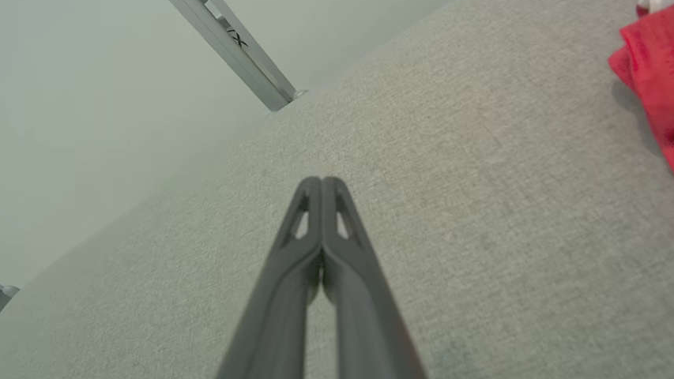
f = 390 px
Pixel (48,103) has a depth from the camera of 68.6 centimeters.
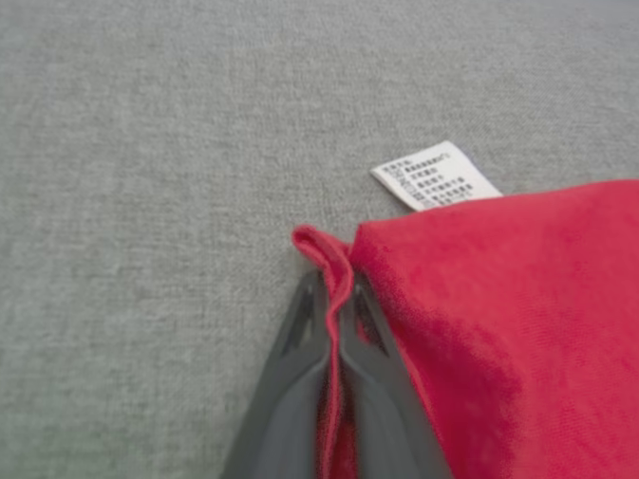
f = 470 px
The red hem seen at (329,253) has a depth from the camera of 10.2 centimeters.
